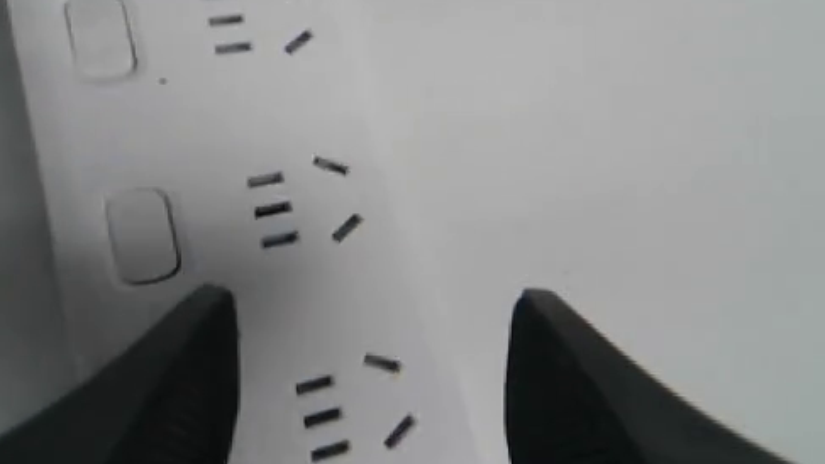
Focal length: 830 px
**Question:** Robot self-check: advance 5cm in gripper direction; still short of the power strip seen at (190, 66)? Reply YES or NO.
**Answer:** YES

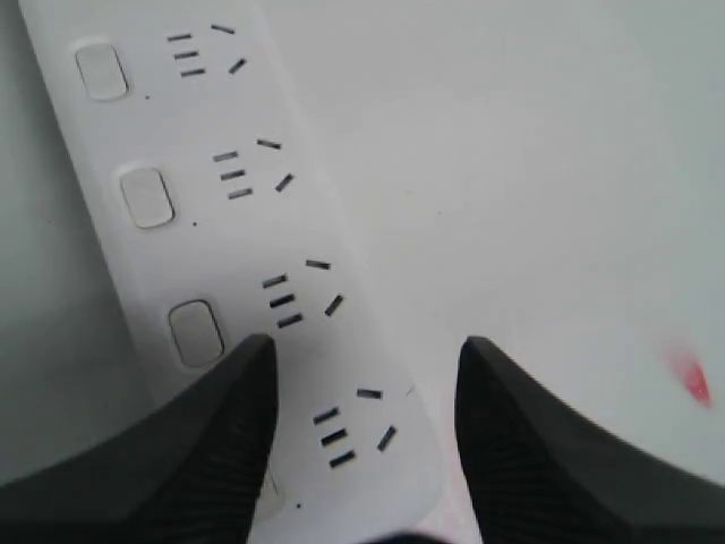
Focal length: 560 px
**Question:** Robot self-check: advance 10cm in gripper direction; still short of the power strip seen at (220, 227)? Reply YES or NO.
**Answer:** NO

